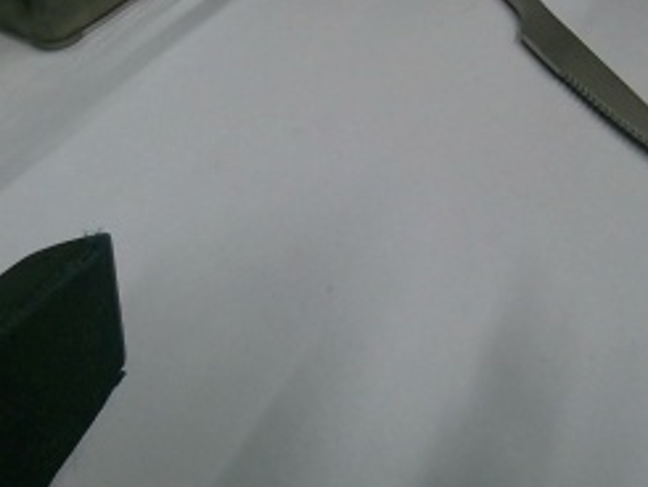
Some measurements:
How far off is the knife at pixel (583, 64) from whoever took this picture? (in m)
0.214 m
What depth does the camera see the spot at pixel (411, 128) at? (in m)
0.195 m
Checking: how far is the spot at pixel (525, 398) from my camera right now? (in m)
0.141 m
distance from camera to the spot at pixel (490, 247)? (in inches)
6.6 in
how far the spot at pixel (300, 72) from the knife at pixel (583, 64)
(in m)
0.109 m
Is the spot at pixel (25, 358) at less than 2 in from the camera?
no
